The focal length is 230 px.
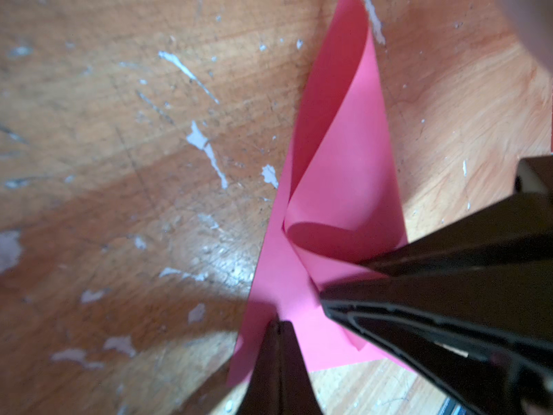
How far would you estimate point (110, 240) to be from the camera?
65 mm

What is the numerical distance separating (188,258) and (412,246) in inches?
3.35

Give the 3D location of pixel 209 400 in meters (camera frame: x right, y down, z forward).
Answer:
(-0.025, 0.067, 0.088)

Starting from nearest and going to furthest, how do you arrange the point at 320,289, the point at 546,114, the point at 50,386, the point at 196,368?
the point at 50,386
the point at 196,368
the point at 320,289
the point at 546,114

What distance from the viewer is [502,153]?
0.239 m

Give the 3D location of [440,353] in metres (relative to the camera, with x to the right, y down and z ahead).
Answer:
(0.065, 0.055, 0.093)

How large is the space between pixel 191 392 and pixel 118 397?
23 mm

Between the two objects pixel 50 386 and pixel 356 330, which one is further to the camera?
pixel 356 330

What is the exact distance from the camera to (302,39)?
0.091m

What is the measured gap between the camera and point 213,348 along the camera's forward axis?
0.282 feet

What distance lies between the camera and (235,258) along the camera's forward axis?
0.086 metres

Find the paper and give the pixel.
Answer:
[338,161]

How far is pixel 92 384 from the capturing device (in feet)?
0.218

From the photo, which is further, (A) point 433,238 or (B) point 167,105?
(A) point 433,238

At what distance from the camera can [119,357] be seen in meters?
0.070

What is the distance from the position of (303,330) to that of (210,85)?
4.06 inches

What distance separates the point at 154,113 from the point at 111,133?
0.040ft

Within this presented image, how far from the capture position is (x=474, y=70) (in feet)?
0.592
